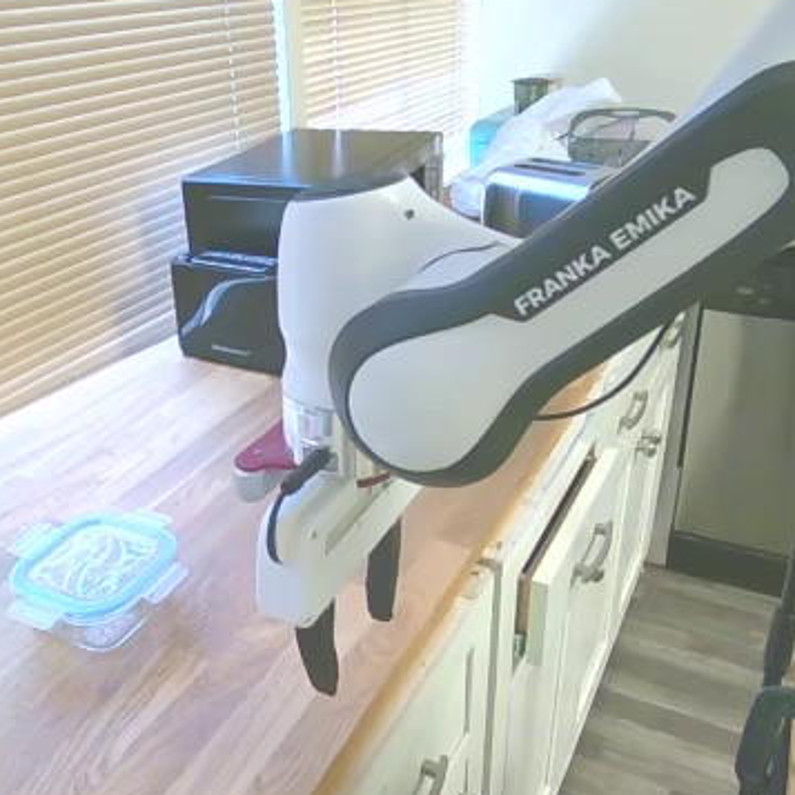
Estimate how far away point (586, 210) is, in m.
0.362
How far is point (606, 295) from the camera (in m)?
0.365
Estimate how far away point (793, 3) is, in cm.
35.1
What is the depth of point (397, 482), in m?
0.628
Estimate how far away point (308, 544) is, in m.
0.520
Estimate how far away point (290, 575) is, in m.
0.523
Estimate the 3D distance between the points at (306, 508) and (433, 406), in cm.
15.1
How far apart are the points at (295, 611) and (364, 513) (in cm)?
8.8
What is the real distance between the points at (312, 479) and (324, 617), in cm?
10.1
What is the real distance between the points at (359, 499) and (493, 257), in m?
0.189
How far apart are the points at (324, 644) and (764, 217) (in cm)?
38.4
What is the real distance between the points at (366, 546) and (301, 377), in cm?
13.6
